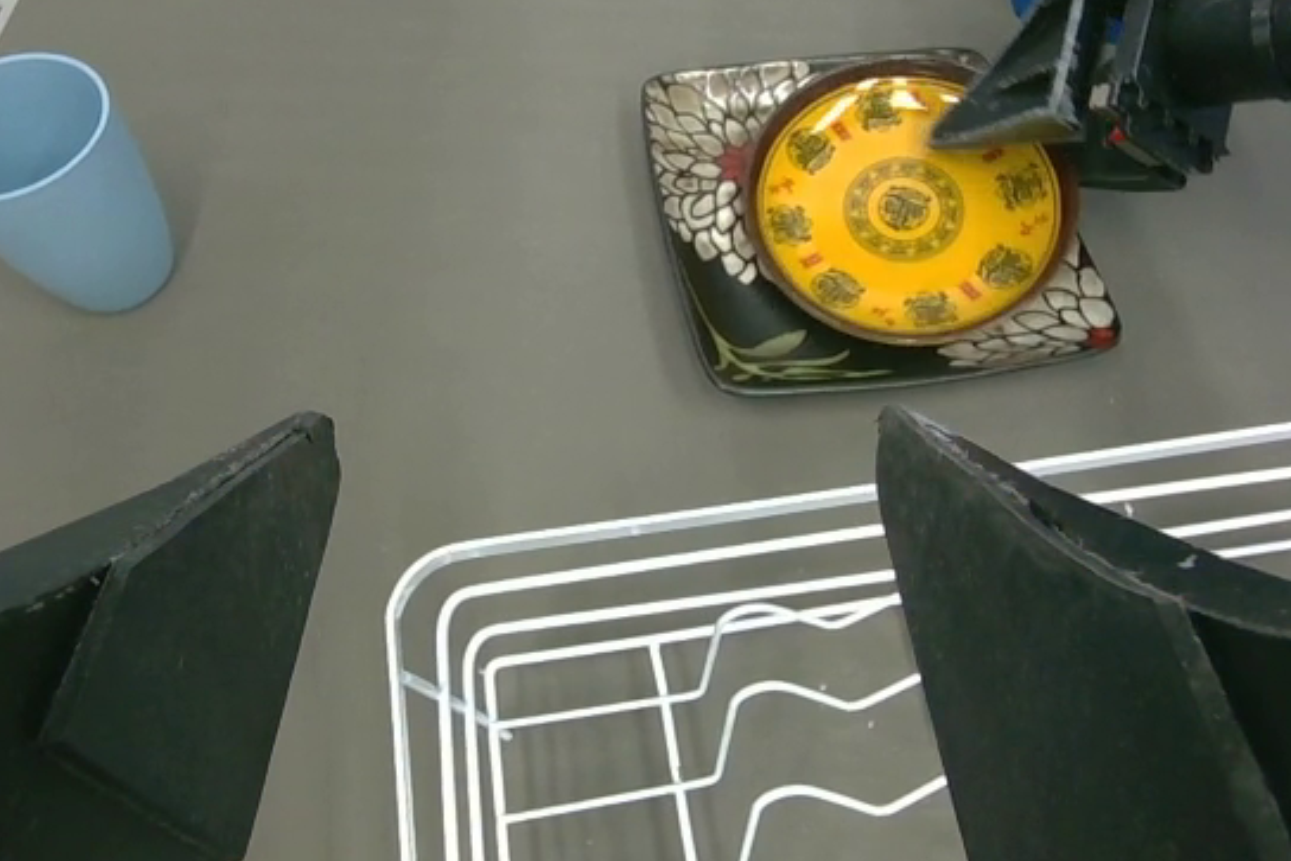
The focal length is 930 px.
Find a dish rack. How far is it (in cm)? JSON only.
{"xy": [665, 696], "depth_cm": 35.1}
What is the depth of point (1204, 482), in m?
0.40
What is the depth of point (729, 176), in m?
0.47
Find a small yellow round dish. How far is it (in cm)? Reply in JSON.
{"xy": [902, 240], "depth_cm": 43.7}
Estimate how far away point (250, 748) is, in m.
0.11
